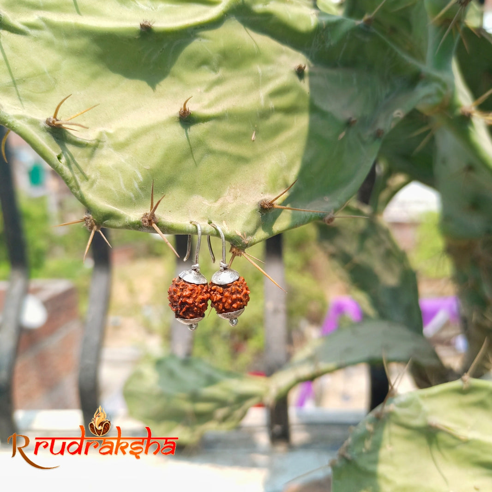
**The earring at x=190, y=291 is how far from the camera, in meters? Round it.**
Close to 0.27 m.

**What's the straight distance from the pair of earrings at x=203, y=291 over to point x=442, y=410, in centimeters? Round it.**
About 11 cm apart.

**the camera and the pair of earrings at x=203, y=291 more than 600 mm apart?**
no

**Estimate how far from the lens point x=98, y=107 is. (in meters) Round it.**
Looks like 0.27 m.

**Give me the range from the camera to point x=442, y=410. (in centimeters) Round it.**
Roughly 30 cm from the viewpoint.

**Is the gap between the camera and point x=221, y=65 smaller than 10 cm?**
no

